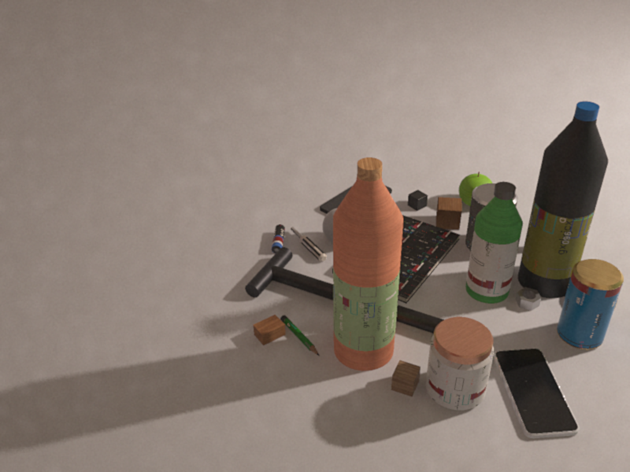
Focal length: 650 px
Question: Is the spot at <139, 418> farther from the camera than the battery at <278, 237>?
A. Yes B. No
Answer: B.

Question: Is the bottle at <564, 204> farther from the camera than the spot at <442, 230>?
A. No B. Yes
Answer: A.

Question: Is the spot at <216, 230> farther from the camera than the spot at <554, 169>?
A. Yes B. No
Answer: A.

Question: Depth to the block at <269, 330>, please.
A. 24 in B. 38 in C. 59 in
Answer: B.

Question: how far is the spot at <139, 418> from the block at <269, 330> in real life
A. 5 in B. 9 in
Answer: B.

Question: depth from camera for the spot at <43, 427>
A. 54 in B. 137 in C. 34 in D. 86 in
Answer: C.

